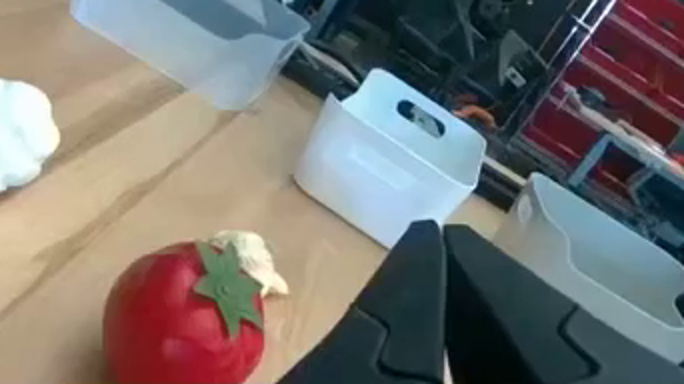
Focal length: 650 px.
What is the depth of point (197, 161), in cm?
47.7
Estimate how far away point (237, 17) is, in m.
0.705
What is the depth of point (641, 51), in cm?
396.0
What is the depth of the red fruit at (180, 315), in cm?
26.3
